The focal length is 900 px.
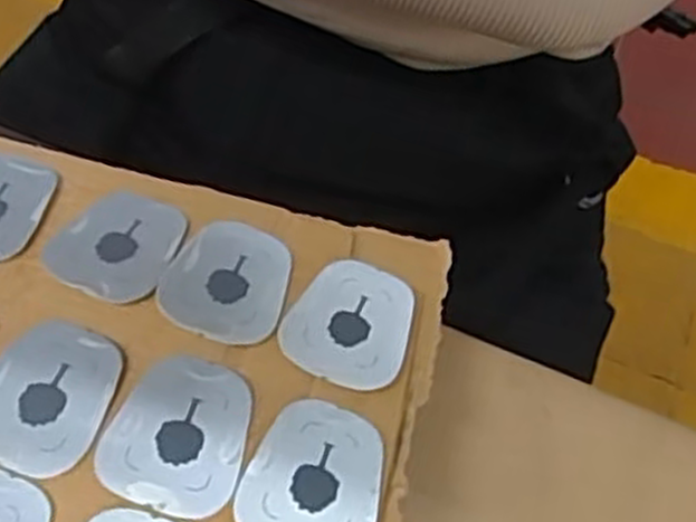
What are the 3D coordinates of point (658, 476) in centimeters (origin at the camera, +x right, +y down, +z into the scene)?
(9.3, 6.4, 27.1)

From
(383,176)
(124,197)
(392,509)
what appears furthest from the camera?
(383,176)

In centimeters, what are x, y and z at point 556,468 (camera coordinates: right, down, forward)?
(6.3, 6.1, 27.1)

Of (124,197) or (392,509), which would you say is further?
(124,197)

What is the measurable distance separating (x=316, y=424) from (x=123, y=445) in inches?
1.88

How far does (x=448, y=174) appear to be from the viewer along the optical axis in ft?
1.369

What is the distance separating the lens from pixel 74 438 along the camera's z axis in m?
0.229

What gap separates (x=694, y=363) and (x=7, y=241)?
1.002 meters

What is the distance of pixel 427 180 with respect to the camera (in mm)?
416

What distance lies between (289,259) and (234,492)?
0.071 m

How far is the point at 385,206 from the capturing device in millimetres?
414

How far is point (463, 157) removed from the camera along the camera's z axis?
41.8cm

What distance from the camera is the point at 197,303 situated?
0.254 metres

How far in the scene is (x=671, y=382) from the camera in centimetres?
109.8

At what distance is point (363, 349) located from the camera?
25.1 centimetres

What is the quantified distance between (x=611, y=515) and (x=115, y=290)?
15.6 cm

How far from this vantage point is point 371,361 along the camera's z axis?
0.816ft

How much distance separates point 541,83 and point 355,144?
9.5 centimetres

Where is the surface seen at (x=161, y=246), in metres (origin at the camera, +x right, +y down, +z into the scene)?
(-0.054, -0.005, 0.265)

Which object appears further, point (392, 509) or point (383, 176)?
point (383, 176)

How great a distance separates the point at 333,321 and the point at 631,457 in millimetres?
101

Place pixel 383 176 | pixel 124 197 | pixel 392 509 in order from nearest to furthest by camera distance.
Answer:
pixel 392 509 → pixel 124 197 → pixel 383 176
